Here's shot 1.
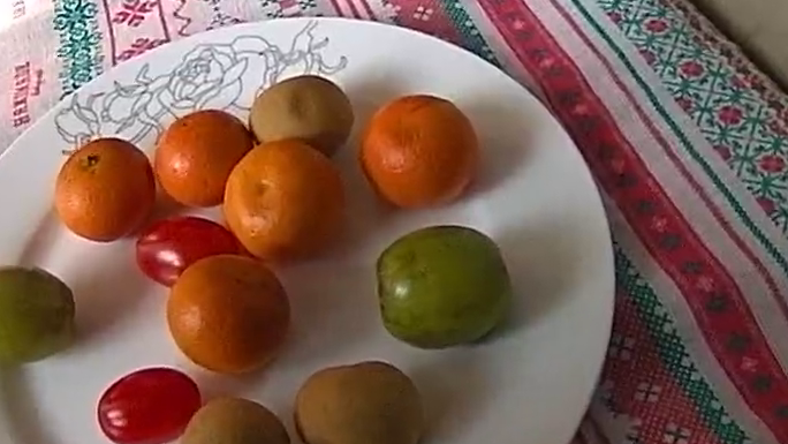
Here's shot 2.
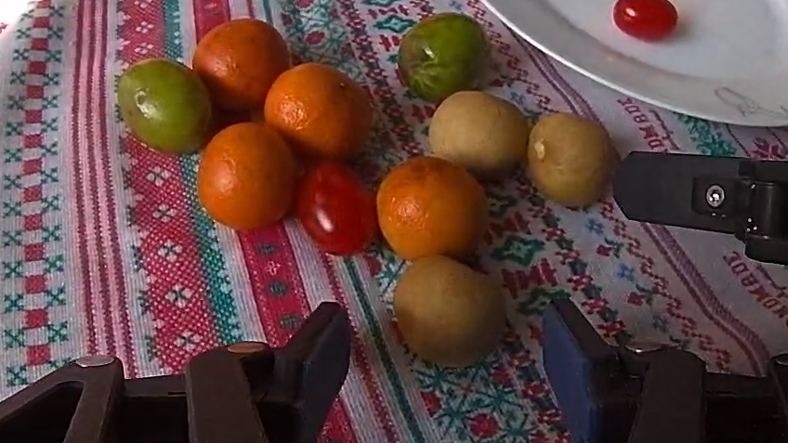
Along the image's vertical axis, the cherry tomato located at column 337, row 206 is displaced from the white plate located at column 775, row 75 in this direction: down.
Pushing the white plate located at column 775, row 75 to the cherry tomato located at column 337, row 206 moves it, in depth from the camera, closer
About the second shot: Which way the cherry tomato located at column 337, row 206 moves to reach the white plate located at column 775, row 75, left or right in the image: right.
